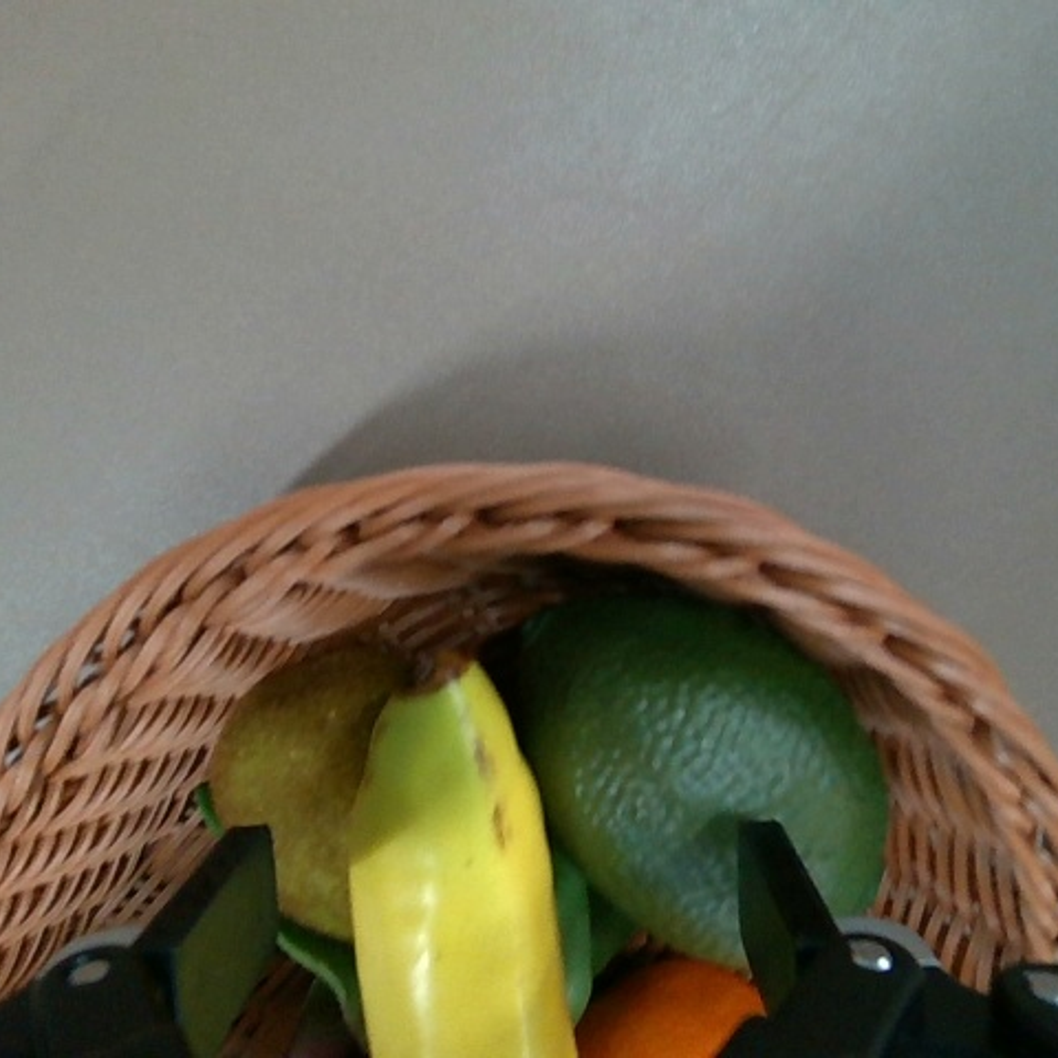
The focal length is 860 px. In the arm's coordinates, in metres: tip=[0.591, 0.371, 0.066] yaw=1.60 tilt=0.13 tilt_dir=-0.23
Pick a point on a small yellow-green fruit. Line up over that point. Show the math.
Small yellow-green fruit: pixel (292, 770)
Spot straight below the gripper: (506, 842)
Offset right in the picture: about -0.046 m
Offset up in the picture: about 0.006 m
Picture right, in the arm's axes = (cos(yaw), sin(yaw)) = (cos(1.60), sin(1.60)) = (-0.029, 1.000)
Picture up, in the arm's axes = (-sin(yaw), cos(yaw)) = (-1.000, -0.029)
Move = offset right * picture right + offset up * picture up = -0.046 * (-0.029, 1.000) + 0.006 * (-1.000, -0.029) = (-0.005, -0.046) m
New position = tip + move = (0.591, 0.371) + (-0.005, -0.046) = (0.586, 0.325) m
Distance to move = sqrt((-0.005)^2 + (-0.046)^2) = 0.046 m
Lined up before the move (within 0.02 m)? 0.046 >= 0.02, so no
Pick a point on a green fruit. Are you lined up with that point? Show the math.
Green fruit: pixel (699, 761)
Spot straight below the gripper: (506, 842)
Offset right in the picture: about 0.037 m
Offset up in the picture: about 0.018 m
Picture right, in the arm's axes = (cos(yaw), sin(yaw)) = (cos(1.60), sin(1.60)) = (-0.029, 1.000)
Picture up, in the arm's axes = (-sin(yaw), cos(yaw)) = (-1.000, -0.029)
Move = offset right * picture right + offset up * picture up = 0.037 * (-0.029, 1.000) + 0.018 * (-1.000, -0.029) = (-0.019, 0.036) m
New position = tip + move = (0.591, 0.371) + (-0.019, 0.036) = (0.572, 0.407) m
Distance to move = sqrt((-0.019)^2 + 0.036^2) = 0.041 m
Lined up (within 0.02 m)? 0.041 >= 0.02, so no
